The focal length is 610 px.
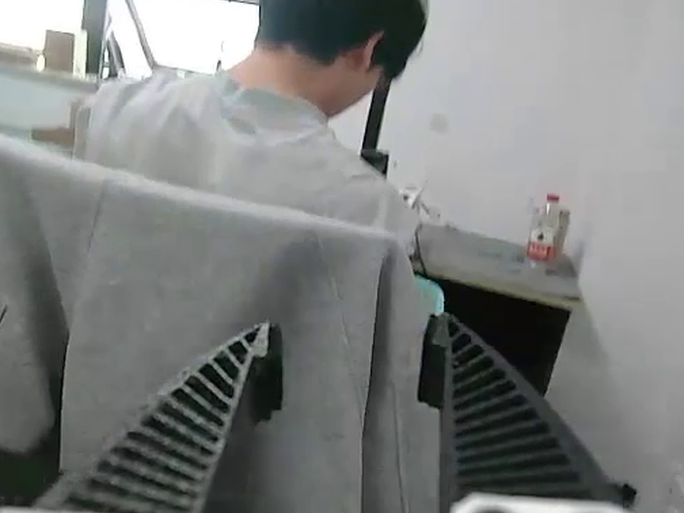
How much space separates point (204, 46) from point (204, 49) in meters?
0.011

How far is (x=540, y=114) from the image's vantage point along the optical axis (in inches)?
78.62

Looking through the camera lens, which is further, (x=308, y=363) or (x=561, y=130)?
(x=561, y=130)

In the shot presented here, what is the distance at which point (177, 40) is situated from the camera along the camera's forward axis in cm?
250.7

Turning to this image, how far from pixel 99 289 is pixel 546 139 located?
1.781 m

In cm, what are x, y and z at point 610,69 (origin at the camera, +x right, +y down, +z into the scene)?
(85.1, -59.3, 191.8)

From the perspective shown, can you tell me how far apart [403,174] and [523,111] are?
1.474ft

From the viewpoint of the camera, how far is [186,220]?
0.491 m

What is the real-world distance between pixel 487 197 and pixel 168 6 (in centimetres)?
151.9

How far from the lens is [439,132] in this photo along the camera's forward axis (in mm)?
2094

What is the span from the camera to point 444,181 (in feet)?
6.917

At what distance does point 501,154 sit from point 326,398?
5.651ft

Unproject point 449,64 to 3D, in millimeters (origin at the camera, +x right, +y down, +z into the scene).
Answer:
(367, -653, 2055)

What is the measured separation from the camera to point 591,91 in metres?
1.943

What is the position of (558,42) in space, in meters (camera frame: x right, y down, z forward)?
(0.700, -0.692, 1.953)

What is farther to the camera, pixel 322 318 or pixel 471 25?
pixel 471 25

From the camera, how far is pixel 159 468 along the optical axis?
0.306ft

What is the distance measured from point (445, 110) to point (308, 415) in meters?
1.757

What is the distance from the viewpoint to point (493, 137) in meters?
2.048

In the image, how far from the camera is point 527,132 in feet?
6.615

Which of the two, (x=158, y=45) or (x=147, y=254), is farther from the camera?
(x=158, y=45)
